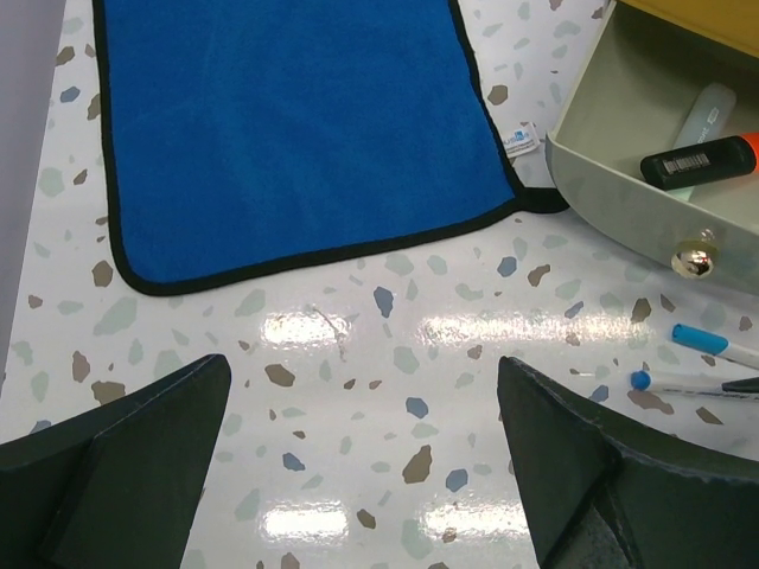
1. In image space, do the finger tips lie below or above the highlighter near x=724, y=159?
below
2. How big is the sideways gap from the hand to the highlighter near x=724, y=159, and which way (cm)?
21.8 centimeters right
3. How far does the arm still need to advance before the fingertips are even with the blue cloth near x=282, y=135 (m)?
0.228 meters
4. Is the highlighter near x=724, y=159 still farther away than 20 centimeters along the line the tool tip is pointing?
nope
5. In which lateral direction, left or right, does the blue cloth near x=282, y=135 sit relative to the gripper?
left
